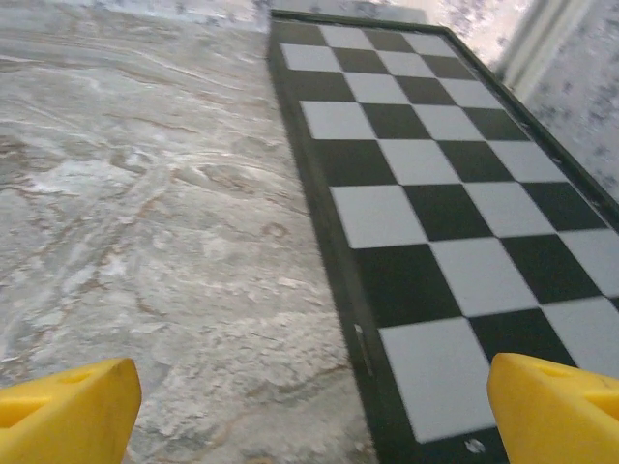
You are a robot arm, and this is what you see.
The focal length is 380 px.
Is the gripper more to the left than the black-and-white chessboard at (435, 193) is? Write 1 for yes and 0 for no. 1
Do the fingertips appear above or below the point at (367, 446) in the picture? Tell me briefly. The fingertips appear above the point at (367, 446) in the picture.
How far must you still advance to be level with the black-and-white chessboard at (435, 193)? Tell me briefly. Estimated 12.5 cm.
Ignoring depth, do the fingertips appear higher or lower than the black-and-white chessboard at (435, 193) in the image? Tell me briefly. The fingertips are lower in the image.
